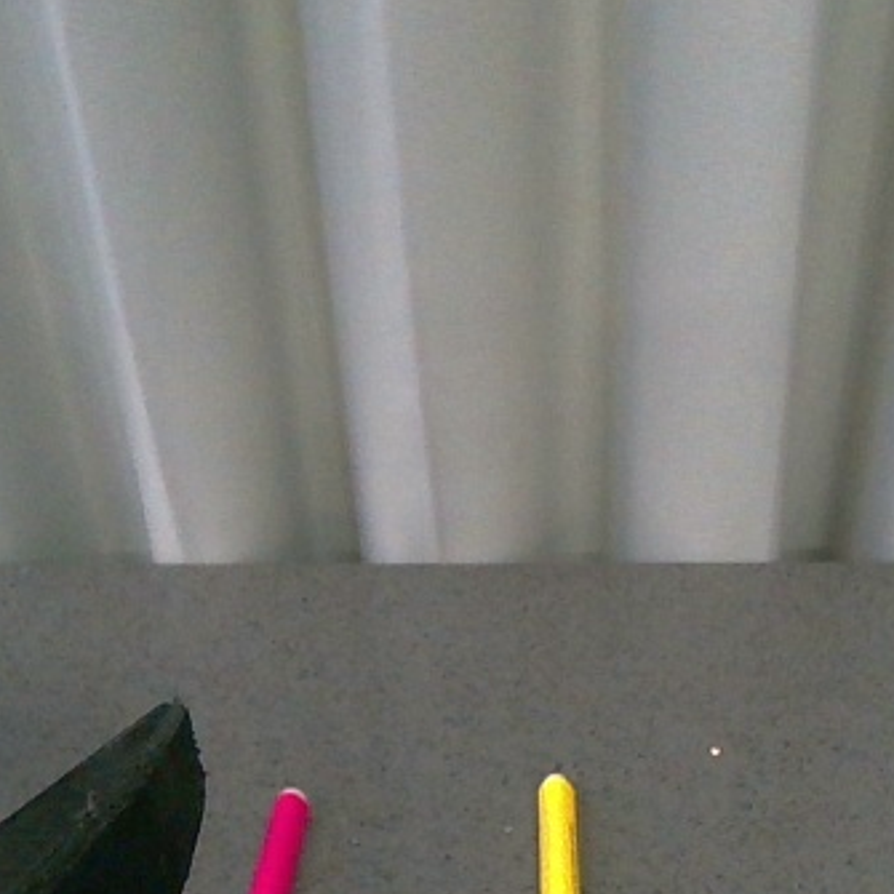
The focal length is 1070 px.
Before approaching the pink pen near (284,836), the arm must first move 4.4 inches left and 10.7 inches down.
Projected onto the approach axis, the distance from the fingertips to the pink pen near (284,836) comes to 9.3 inches.
